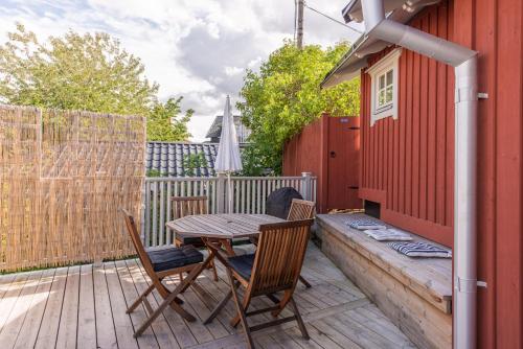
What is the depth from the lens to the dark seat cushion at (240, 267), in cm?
282.0
